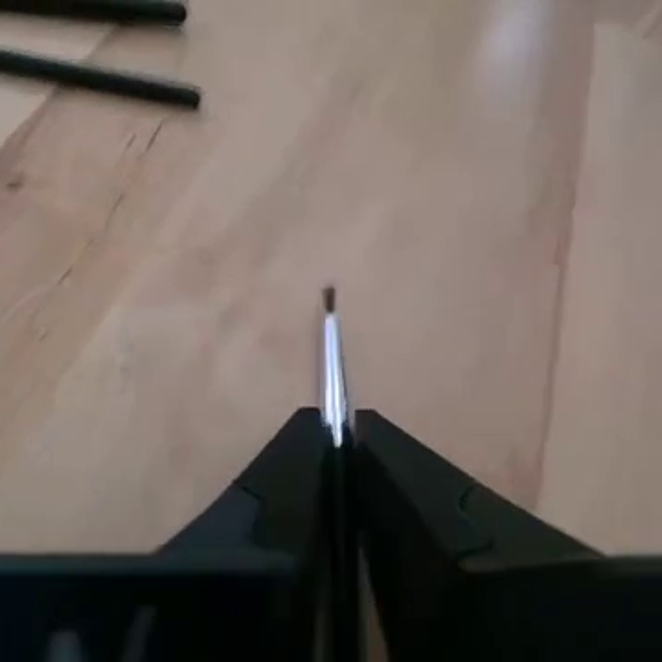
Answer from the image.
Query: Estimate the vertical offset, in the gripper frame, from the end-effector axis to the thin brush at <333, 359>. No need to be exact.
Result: up by 1 cm
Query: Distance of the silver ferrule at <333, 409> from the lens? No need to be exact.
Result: approximately 11 cm
